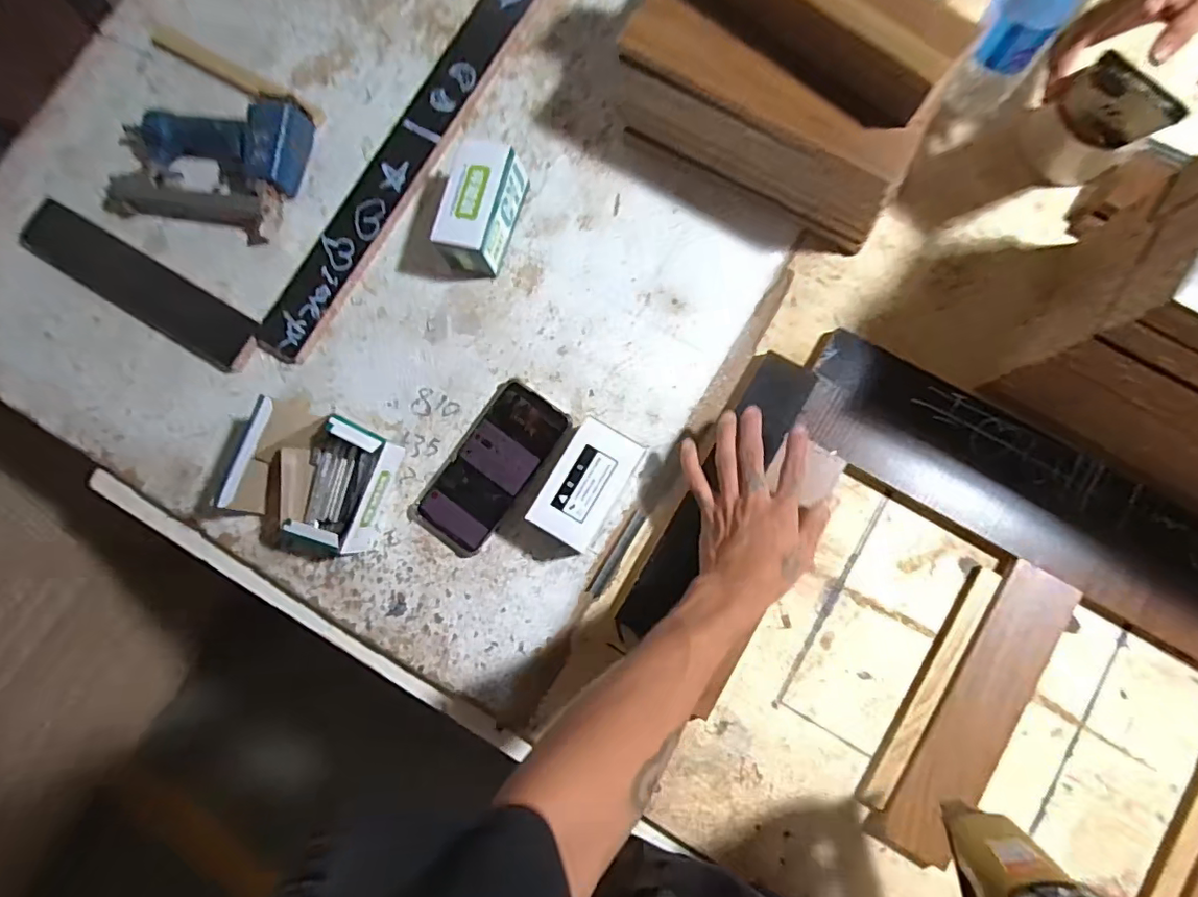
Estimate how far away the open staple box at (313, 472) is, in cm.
54.8
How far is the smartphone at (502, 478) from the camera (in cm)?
56.5
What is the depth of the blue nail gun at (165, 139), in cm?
61.1
